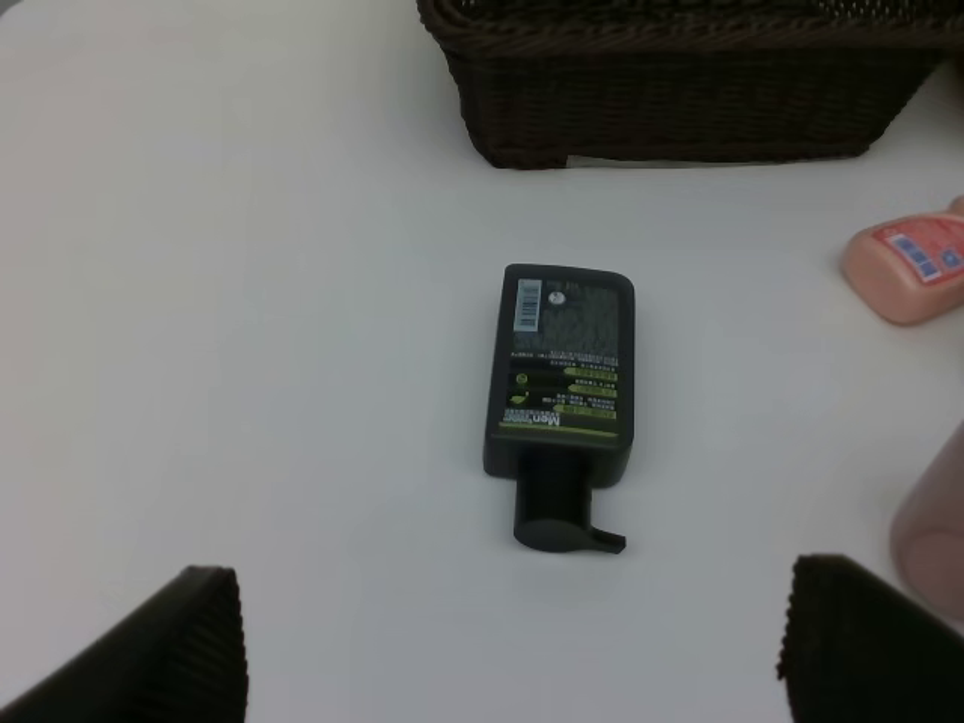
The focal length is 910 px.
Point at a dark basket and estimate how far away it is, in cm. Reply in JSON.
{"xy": [678, 91], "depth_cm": 47.3}
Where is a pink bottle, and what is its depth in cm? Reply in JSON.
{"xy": [912, 270], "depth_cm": 44.5}
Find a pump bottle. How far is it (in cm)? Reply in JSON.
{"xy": [561, 378], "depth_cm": 40.3}
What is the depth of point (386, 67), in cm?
57.5
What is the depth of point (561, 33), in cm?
42.8
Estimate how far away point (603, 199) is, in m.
0.516
